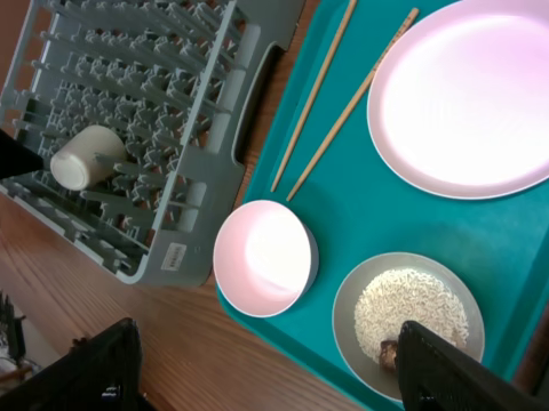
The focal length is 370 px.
With 12 o'clock as straight ahead, which is closer to the direction of the plate located at <492, 90> for a viewer in front of the camera looking back at it: 3 o'clock or 9 o'clock? 9 o'clock
If you stood behind the camera looking the way it points, which hand would be on the side of the teal tray located at <502, 239>: right or left? Right
